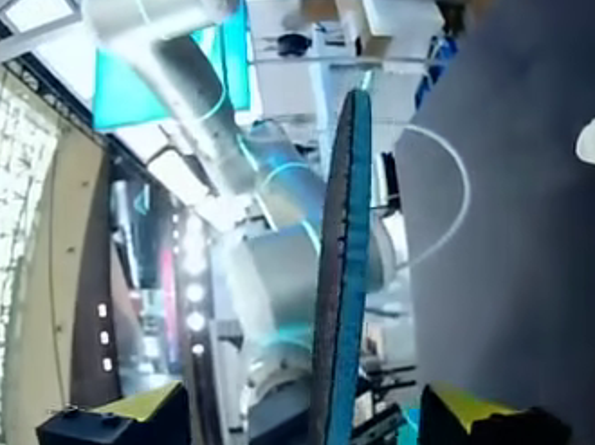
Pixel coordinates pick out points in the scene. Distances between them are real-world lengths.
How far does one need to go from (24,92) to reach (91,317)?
365.0 cm

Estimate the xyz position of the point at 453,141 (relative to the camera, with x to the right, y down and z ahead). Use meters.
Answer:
(0.297, -0.158, 0.677)

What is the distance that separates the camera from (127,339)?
576.2cm

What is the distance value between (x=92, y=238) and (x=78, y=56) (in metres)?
3.521

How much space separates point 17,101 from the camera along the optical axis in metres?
4.061

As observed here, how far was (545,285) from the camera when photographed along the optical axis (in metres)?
0.417

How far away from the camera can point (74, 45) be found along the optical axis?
2.728m

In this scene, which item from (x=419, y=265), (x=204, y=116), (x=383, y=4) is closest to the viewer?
(x=204, y=116)

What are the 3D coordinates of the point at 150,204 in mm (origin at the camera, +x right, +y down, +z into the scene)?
(-2490, -327, 6146)

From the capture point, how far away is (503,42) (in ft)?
1.475

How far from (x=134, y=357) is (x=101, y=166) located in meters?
3.323

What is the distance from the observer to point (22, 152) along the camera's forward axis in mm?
4407

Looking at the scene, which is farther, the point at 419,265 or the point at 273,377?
the point at 419,265

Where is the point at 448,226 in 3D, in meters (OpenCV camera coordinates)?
(0.308, 0.005, 0.740)

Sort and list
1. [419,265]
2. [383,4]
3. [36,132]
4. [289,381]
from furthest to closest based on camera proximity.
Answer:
[36,132]
[383,4]
[419,265]
[289,381]

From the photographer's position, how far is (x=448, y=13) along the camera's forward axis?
73.33 inches

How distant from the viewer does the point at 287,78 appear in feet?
13.657

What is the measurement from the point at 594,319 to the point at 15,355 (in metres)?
6.262

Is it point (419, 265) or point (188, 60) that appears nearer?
point (188, 60)

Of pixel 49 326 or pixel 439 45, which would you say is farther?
pixel 49 326

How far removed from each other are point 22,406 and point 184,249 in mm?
3763

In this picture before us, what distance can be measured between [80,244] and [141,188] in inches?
56.76

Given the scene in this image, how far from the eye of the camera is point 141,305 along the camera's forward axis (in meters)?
5.893
